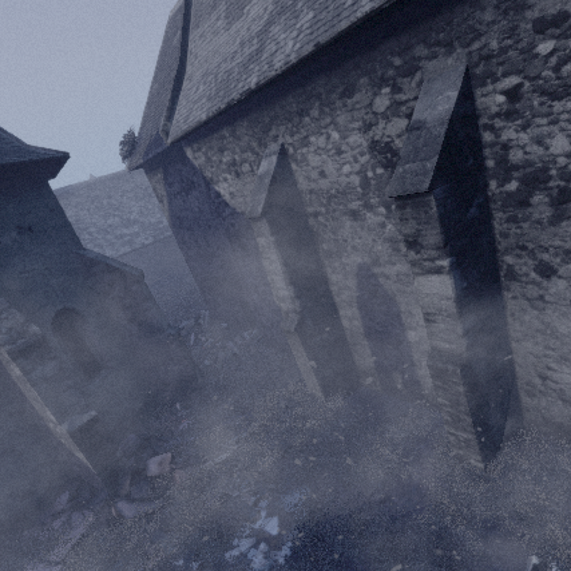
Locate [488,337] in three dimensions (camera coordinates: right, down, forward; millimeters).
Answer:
(3002, 774, 5931)

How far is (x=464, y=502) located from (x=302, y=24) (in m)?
7.62

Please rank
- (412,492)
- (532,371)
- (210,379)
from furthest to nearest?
(210,379)
(412,492)
(532,371)

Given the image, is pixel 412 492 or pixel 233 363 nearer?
pixel 412 492

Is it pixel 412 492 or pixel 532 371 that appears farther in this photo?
pixel 412 492

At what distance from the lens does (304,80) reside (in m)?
7.67

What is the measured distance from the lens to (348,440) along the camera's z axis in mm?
8238

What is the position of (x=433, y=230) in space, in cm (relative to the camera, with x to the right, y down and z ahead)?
(187, -67, 524)

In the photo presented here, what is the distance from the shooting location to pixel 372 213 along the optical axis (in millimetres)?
7599

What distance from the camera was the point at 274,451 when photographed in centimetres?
875

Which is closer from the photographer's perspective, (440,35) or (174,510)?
(440,35)

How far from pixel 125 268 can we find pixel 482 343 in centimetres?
936

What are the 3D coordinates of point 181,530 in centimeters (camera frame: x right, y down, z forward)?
(-181, 435, 748)

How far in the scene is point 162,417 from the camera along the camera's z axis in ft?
40.3

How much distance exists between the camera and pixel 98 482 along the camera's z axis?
9.22m

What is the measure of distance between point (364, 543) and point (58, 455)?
24.0 feet

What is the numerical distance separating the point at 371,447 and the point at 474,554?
8.84 feet

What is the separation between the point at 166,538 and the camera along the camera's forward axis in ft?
25.1

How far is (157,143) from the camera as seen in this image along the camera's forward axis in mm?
14846

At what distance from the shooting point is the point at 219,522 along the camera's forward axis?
741 centimetres

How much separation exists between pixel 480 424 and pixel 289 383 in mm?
6656

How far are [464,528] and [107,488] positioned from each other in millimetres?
7225

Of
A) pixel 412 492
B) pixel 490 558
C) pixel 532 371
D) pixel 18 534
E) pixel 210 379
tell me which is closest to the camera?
pixel 490 558
